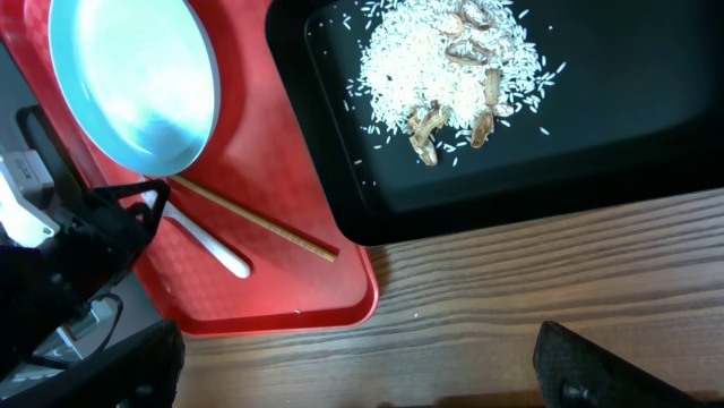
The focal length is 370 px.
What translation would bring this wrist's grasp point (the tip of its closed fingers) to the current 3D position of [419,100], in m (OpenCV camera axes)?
(0.044, -0.109, 0.168)

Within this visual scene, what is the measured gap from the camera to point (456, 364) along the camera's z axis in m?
0.345

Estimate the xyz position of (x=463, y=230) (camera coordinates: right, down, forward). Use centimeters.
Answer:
(7.3, 1.9, 25.4)

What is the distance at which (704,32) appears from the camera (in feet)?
0.669

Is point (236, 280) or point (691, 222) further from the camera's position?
point (236, 280)

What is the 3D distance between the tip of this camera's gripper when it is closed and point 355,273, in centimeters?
25.1

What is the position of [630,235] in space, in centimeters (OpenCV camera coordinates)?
(19.1, 2.2, 25.5)

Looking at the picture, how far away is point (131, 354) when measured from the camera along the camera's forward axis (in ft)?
0.243

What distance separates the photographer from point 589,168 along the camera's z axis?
247 millimetres

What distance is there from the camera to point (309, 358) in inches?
16.15

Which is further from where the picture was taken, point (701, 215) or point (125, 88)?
point (125, 88)

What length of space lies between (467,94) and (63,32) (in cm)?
36.1

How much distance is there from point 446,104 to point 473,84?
0.073ft

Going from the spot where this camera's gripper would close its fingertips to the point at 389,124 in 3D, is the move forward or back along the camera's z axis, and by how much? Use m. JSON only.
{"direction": "forward", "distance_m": 0.185}

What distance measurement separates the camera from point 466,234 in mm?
296

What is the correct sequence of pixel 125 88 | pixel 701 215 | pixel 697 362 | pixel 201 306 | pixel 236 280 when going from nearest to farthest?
pixel 701 215
pixel 697 362
pixel 125 88
pixel 236 280
pixel 201 306

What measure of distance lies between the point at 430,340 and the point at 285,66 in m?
0.270

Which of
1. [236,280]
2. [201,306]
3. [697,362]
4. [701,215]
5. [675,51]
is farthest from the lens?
[201,306]

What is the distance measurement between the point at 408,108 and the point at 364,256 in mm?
130

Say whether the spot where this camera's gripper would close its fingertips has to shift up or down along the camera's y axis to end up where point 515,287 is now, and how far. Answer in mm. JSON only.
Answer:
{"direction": "down", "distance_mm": 34}

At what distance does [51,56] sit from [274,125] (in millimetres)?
225

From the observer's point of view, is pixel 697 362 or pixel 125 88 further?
pixel 125 88

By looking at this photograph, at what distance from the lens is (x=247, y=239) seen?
37.3 centimetres

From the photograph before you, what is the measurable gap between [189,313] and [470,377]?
332 millimetres

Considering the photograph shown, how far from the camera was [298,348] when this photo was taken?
0.411 metres

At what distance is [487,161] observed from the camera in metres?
0.267

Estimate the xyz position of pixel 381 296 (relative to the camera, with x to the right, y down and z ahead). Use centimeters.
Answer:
(2.2, 8.8, 34.6)
